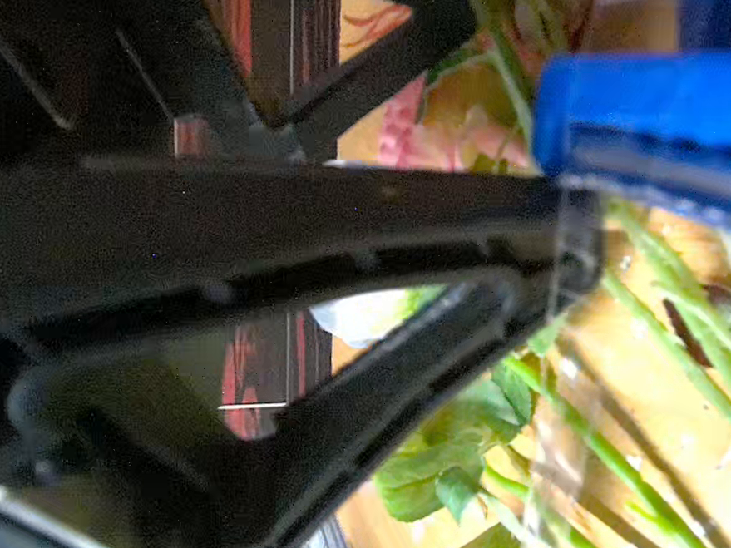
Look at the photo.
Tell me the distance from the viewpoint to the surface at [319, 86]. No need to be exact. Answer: 166 mm
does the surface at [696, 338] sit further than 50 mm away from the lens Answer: Yep
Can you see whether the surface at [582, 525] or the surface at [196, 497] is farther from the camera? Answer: The surface at [582, 525]
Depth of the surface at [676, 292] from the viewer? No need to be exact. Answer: 123 mm
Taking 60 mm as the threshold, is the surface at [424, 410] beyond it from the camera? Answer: Yep
